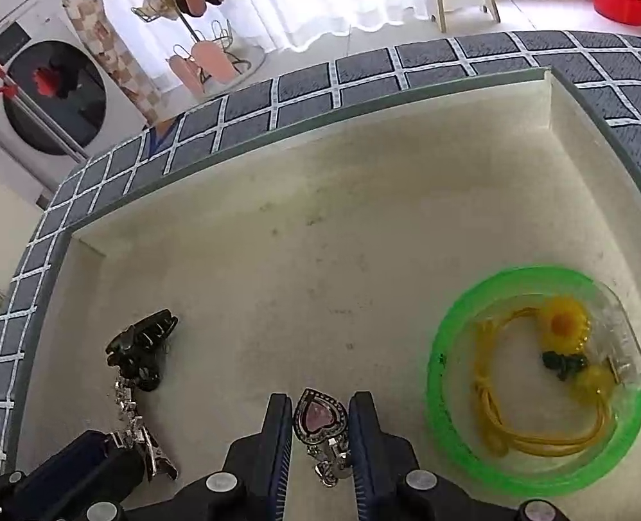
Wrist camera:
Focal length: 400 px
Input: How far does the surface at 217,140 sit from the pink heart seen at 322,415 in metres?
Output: 0.206
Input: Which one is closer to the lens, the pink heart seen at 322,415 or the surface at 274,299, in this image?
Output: pink heart seen at 322,415
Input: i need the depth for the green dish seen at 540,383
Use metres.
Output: 0.107
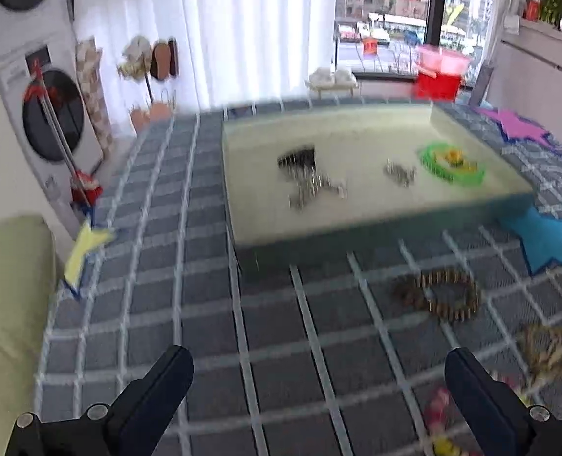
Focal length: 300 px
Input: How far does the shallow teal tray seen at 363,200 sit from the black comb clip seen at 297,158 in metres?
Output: 0.078
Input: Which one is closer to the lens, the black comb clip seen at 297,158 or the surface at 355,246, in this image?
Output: surface at 355,246
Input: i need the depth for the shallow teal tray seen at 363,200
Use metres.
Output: 0.258
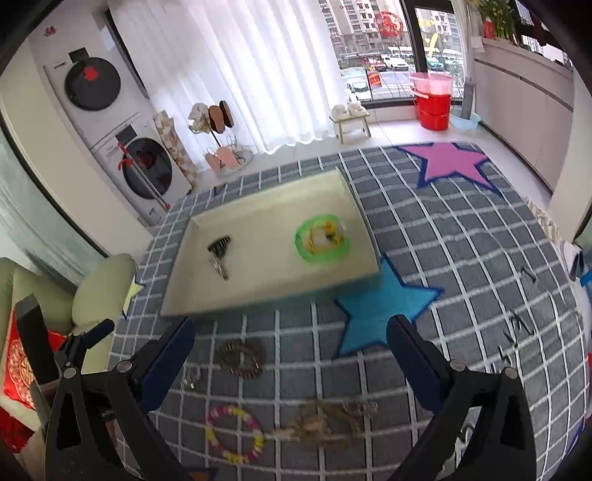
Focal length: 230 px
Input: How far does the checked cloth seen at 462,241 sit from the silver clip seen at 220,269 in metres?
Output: 0.337
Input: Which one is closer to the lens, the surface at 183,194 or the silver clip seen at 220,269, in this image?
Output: silver clip seen at 220,269
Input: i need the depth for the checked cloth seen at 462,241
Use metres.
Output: 0.228
